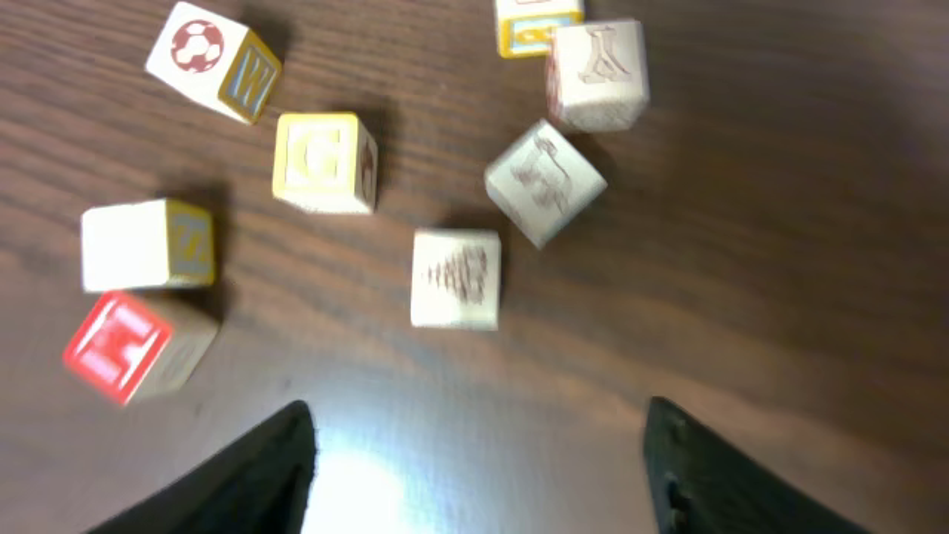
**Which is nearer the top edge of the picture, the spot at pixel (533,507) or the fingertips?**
The fingertips are closer to the top edge than the spot at pixel (533,507).

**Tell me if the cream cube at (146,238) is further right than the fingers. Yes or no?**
No

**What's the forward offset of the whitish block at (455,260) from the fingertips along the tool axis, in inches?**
The whitish block at (455,260) is 3.1 in ahead.

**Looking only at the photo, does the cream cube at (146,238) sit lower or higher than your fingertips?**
The cream cube at (146,238) is higher in the photo.

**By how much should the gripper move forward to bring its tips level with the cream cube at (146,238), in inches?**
Close to 3.4 in.

